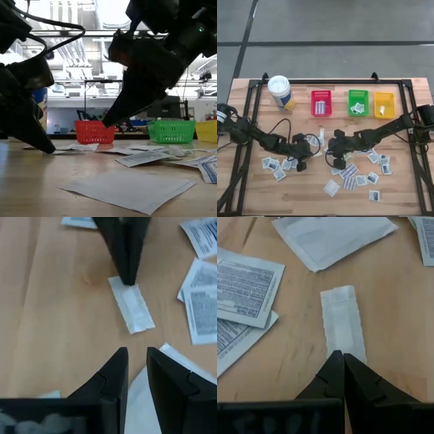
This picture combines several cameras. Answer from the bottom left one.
What's the camera depth reading for the small oblong packet near (131, 305) in centimetres?

about 16.7 centimeters

what is distance of pixel (81, 278) to the camera
I need it in centimetres.

about 18.7 centimeters

I need the actual distance from pixel (123, 268) to the small oblong packet near (131, 305), not the on-screen one. I need it in centimetres.

about 3.2 centimeters

What's the distance from my viewpoint to pixel (120, 352) in centimetres?

about 10.0 centimeters

At what distance from the camera does pixel (123, 268) appear in centimetres?

about 16.2 centimeters

Find the distance between pixel (80, 286) and the camera. I need it in centimetres.

about 18.3 centimeters

If I drew a straight line from pixel (173, 276) to pixel (128, 287), how long would it be in centimetres?

about 4.2 centimeters

Report the depth value at pixel (43, 306). I need it in centimetres.

about 18.0 centimeters

